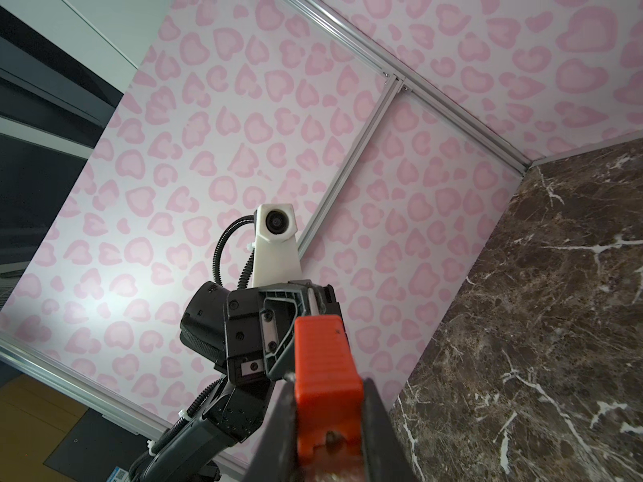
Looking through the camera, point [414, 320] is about 73.6 cm away.
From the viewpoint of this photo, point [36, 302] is 66.4 cm away.
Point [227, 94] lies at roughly 68.0 cm from the camera.
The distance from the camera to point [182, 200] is 68.4 cm.
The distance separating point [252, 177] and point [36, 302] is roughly 59.0 cm.
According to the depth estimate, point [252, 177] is 69.3 cm from the camera.
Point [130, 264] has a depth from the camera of 68.0 cm.
